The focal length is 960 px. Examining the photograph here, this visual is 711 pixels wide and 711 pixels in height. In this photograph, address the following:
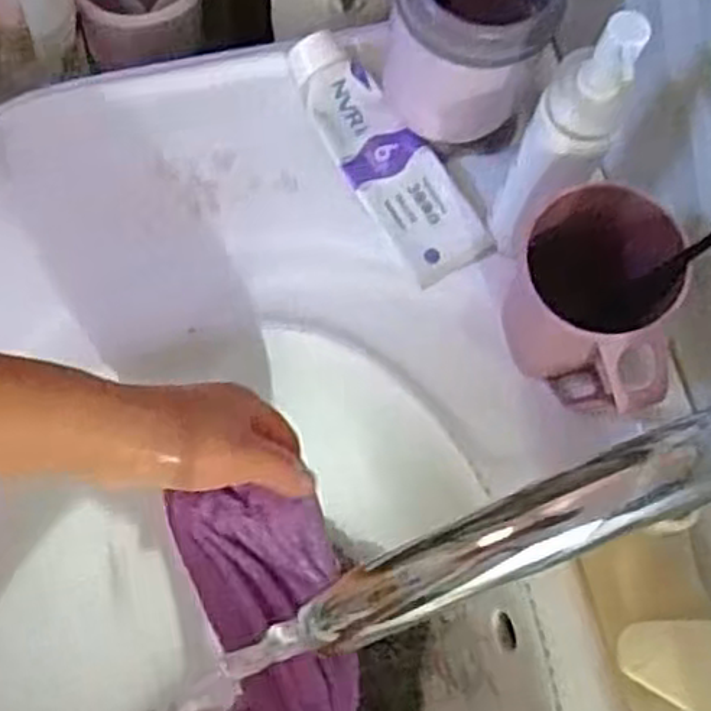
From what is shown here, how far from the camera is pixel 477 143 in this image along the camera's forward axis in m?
0.61

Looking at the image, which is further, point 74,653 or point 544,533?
point 74,653

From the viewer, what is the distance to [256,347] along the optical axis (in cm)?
56.4

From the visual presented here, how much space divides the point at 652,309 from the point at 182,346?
0.847 ft

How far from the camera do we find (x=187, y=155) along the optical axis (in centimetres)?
58.8

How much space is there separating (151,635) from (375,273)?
273 millimetres

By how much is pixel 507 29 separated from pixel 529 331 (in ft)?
0.55

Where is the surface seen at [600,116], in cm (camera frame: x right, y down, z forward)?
(11.4, -11.3, 47.5)

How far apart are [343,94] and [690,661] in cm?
37.5

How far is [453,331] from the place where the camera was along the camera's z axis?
0.58 metres

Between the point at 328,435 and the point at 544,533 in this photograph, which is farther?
the point at 328,435

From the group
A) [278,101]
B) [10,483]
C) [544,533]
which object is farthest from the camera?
[278,101]

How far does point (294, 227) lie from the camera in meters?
0.59

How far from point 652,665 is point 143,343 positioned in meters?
0.32

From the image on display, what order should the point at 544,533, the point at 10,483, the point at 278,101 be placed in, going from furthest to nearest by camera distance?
the point at 278,101 > the point at 10,483 > the point at 544,533

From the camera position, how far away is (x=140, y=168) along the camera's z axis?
1.911 ft

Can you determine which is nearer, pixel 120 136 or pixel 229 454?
pixel 229 454

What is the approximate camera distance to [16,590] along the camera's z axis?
0.55 metres

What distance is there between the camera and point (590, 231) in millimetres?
479

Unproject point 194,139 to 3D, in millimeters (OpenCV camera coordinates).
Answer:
(-100, -132, 592)

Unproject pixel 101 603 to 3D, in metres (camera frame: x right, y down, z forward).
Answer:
(-0.161, 0.157, 0.587)

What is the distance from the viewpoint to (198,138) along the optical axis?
59.2 cm

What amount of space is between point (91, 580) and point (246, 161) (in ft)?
0.92
